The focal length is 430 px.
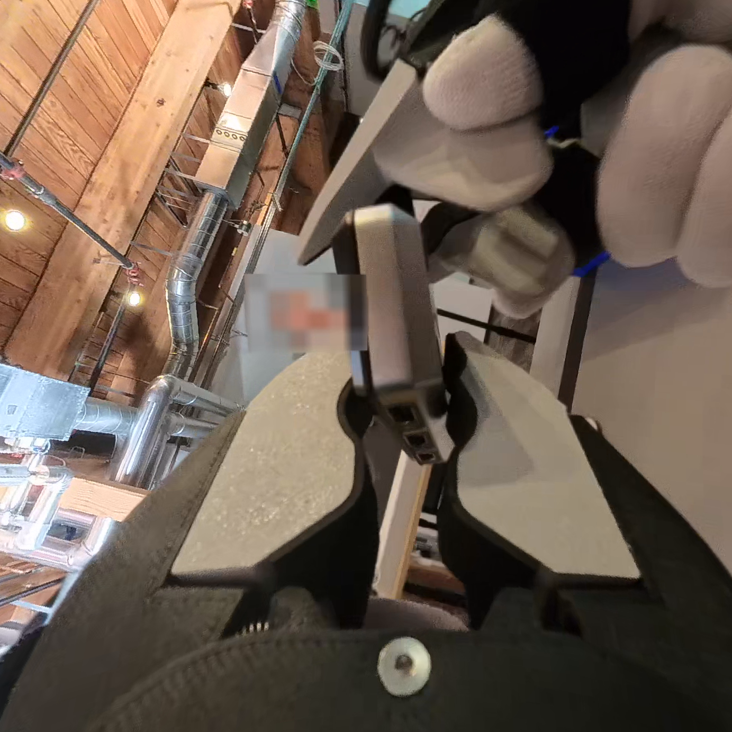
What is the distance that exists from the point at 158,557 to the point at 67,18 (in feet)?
12.898

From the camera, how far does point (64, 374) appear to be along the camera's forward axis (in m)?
3.095

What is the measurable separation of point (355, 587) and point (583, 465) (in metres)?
0.116

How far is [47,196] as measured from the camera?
7.697ft

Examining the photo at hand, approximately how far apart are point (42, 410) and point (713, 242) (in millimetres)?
2812

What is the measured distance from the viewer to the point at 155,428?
3.147 metres

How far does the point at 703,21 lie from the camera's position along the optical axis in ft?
0.296

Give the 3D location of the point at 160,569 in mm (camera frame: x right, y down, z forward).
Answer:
(-29, 30, 66)

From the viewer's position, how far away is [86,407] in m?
2.733

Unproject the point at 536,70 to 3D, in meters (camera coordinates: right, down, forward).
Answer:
(0.041, -0.069, 0.096)

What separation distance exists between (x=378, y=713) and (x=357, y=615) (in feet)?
0.458

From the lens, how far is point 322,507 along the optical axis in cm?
7.3

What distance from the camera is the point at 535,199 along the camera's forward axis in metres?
0.138

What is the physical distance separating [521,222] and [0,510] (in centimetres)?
330.6

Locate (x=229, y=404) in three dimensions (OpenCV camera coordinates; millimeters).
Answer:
(-1286, 389, 4368)

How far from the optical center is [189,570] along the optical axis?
0.066m

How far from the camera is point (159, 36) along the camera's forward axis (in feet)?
11.825
